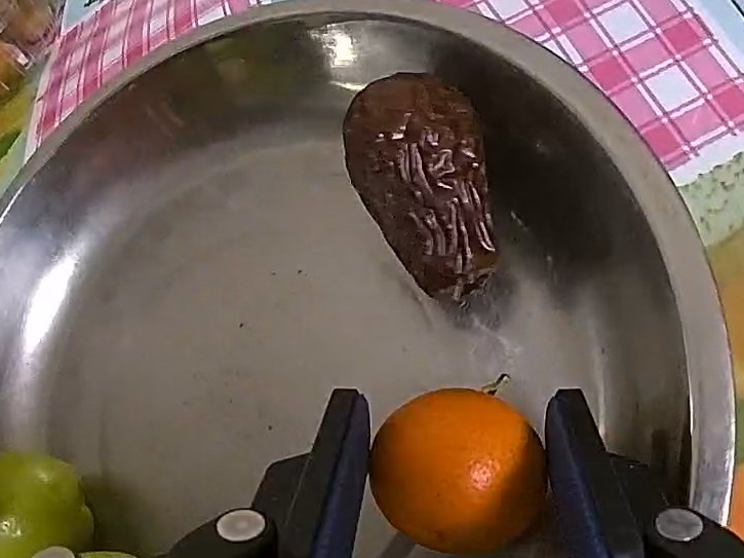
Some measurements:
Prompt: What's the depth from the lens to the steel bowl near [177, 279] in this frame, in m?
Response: Approximately 0.187 m

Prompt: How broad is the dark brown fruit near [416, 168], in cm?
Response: Approximately 3.1 cm

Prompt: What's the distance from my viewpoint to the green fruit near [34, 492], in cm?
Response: Approximately 13.7 cm

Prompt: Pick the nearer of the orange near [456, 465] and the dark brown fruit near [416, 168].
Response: The orange

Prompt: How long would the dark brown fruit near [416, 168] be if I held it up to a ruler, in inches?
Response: Approximately 2.2 in

